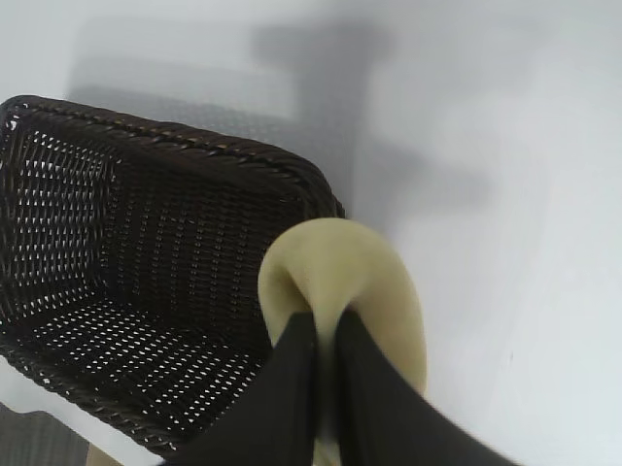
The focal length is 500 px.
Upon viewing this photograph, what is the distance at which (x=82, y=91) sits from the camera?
45.8 cm

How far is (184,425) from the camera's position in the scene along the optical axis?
0.302 metres

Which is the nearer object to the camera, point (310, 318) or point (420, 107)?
point (310, 318)

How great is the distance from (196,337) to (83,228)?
0.447 ft

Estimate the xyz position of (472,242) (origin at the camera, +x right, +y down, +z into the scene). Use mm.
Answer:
(101, 13, 320)

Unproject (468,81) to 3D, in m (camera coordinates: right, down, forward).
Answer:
(0.101, -0.093, 0.328)

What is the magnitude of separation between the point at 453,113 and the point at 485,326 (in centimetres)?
13.9

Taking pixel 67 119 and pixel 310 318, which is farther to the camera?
pixel 67 119

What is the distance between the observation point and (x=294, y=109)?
0.375m

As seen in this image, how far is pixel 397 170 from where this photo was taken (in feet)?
1.123

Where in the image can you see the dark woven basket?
[194,155]

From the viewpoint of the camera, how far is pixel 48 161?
381 millimetres

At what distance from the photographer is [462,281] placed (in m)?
0.321

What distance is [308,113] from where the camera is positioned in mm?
370

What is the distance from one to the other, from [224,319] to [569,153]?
262mm

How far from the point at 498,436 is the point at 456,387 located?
0.035 meters

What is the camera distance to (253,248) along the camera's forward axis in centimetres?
37.7

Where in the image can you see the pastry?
[374, 282]
